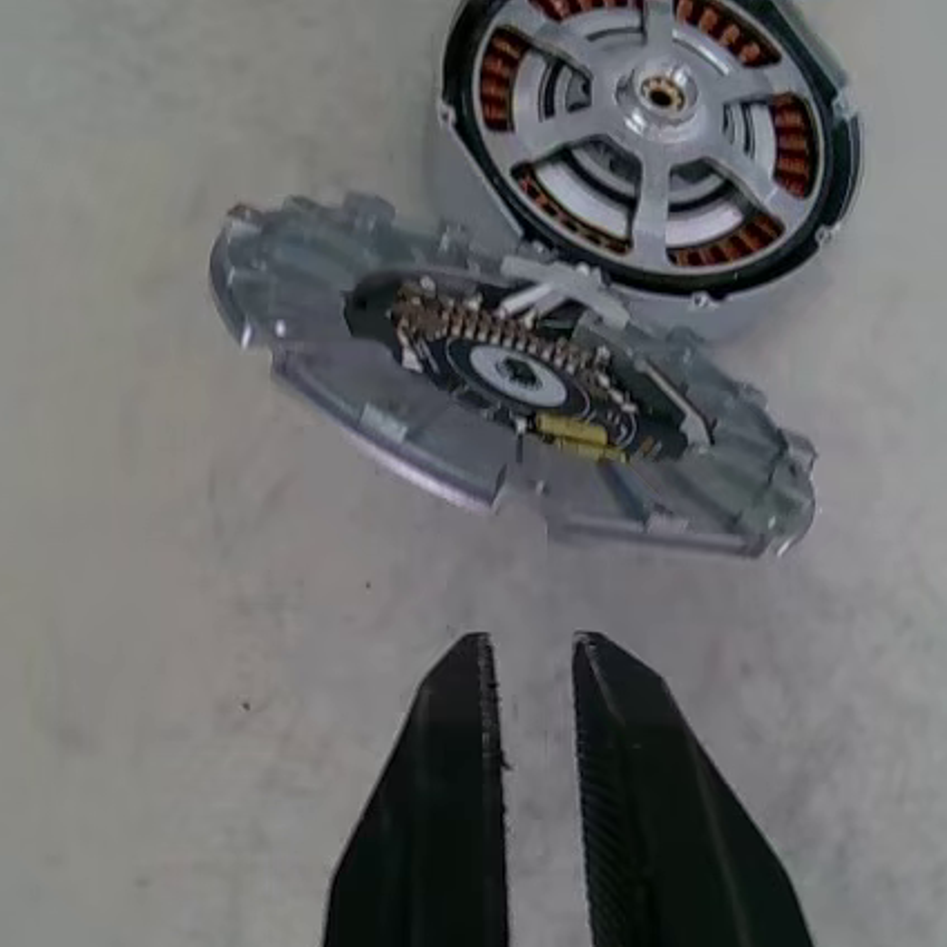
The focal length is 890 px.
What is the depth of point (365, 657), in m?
0.171
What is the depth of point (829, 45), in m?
0.225
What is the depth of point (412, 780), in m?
0.076
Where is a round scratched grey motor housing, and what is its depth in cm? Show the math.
Pixel: (666, 141)
Opposite edges: (429, 168), (858, 168)
Size in pixels = 858 − 429 = 429 px
Actual size ≈ 9.9 cm
Distance = focal length × actual size / size in pixels = 890 × 9.9 / 429 = 20.5 cm
